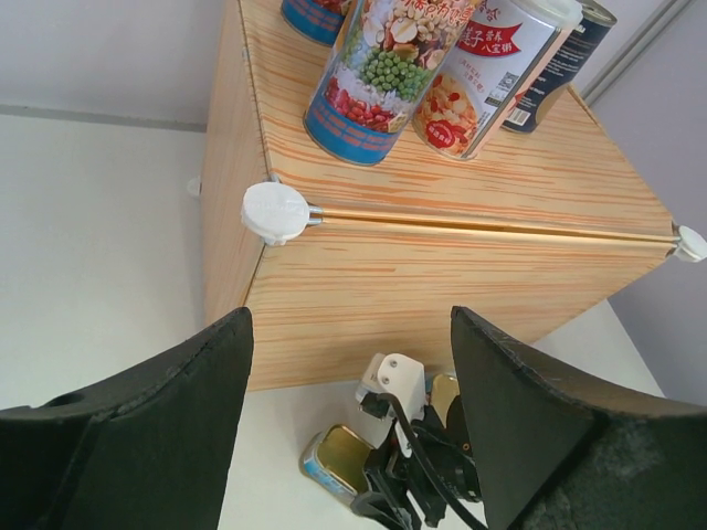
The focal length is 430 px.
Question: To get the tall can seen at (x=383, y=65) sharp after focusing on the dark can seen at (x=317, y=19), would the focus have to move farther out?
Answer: no

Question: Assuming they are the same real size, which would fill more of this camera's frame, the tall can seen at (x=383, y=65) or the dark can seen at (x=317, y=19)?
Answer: the tall can

